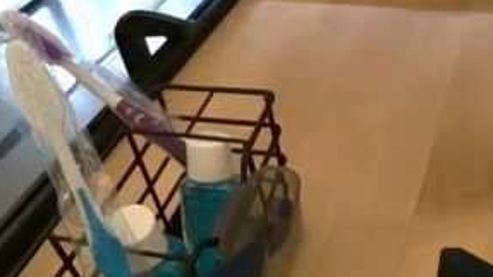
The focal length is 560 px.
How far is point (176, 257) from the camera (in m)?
0.235
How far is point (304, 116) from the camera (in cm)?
44.2
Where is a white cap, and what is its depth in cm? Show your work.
Pixel: (210, 169)
Opposite edges: (188, 160), (231, 160)
Span in the image = 231 - 188 = 43 px
Physical span ~ 2.1 cm
Depth = focal length * physical span / span in the image = 560 * 2.1 / 43 = 27.3 cm
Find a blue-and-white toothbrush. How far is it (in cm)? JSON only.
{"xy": [42, 100], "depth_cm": 18.8}
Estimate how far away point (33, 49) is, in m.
0.190
